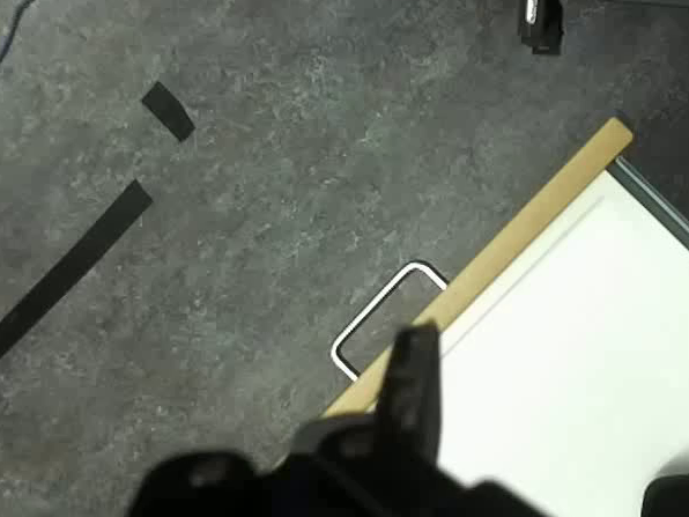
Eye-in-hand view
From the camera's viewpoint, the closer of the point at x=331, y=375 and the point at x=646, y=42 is the point at x=646, y=42.
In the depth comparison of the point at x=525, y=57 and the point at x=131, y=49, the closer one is the point at x=525, y=57.
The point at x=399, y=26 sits 4 ft from the camera.
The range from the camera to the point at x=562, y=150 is 4 ft.
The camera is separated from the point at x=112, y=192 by 5 ft.
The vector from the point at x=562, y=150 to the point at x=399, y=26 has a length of 1 ft.
